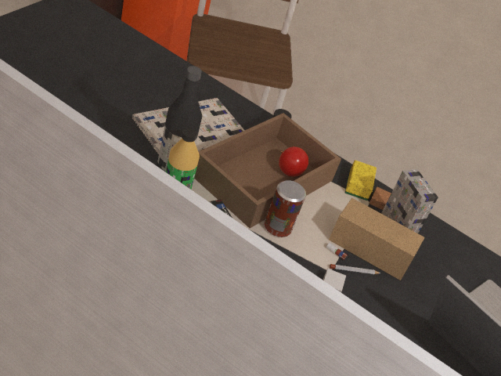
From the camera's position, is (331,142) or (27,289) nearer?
(27,289)

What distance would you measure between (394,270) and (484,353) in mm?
280

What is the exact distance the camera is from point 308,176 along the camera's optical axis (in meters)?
1.73

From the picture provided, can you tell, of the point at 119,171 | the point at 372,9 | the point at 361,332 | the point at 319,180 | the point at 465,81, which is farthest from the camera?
the point at 372,9

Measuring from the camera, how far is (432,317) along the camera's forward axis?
155.6 cm

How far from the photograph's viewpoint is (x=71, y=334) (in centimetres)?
147.1

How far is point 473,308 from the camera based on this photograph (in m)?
1.39

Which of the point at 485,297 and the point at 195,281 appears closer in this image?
the point at 195,281

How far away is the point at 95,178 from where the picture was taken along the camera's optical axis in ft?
3.86

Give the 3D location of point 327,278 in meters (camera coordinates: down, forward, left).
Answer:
(0.193, 1.579, -0.164)

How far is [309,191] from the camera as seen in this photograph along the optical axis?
179.2 centimetres

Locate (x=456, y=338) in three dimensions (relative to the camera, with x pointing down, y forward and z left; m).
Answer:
(0.309, 1.520, -0.423)

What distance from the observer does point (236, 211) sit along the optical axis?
168.1cm

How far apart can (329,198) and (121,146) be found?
79.1 centimetres

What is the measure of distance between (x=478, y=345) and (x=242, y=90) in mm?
2433

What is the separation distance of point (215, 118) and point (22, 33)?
1.927ft

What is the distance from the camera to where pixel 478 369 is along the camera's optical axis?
152.0cm
